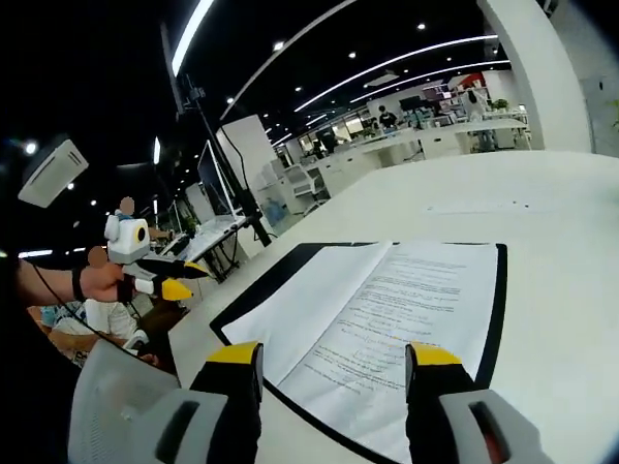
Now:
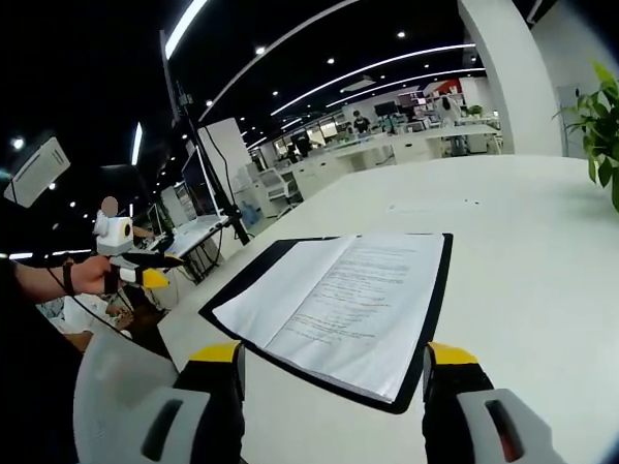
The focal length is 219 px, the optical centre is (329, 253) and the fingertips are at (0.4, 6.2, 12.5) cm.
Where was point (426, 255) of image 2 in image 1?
[479, 273]
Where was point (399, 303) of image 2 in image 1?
[449, 340]
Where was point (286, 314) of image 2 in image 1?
[306, 344]
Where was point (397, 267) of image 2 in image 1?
[445, 288]
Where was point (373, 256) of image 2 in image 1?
[415, 273]
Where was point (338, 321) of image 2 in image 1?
[370, 362]
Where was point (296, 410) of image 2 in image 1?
out of view
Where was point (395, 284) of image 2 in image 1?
[444, 313]
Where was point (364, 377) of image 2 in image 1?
[399, 447]
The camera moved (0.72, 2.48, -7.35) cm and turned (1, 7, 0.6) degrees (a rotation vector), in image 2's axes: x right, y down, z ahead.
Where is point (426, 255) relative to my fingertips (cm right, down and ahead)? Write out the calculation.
Match in image 1: (479, 273)
Lens distortion: too large to triangulate
Depth ~ 33.0 cm
Right of the camera ~ 15.6 cm
Down from the camera ~ 0.4 cm
Offset = (right, down, depth) - fingertips = (15.6, 0.4, 33.0) - (0.4, 6.2, 12.5) = (15.2, -5.8, 20.5) cm
Between the fingers? no
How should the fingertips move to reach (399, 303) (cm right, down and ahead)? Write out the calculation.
Match in image 1: (449, 340)
Lens distortion: too large to triangulate
Depth ~ 26.5 cm
Right of the camera ~ 8.9 cm
Down from the camera ~ 6.4 cm
Offset = (right, down, depth) - fingertips = (8.9, 6.4, 26.5) - (0.4, 6.2, 12.5) = (8.5, 0.2, 14.0) cm
Between the fingers? no
